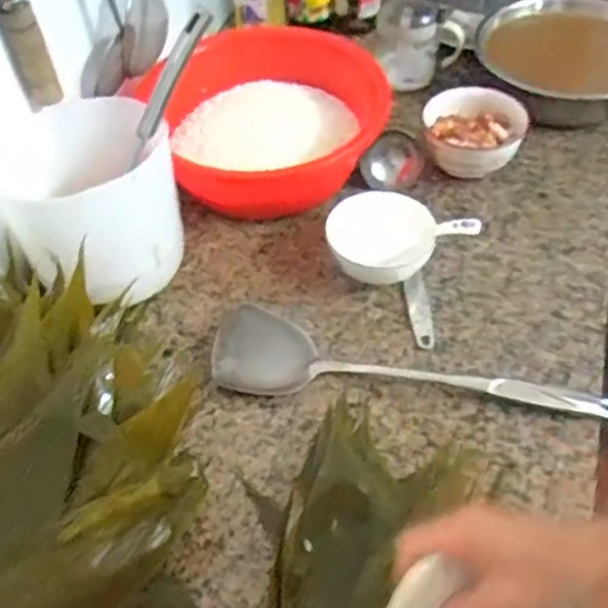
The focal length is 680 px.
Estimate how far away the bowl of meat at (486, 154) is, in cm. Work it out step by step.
Edges: (422, 123), (529, 123)
Physical size ≈ 12.4 cm
Size in the image = 529 - 422 = 107 px
Distance = focal length · physical size / size in the image = 680 · 12.4 / 107 = 78.8 cm
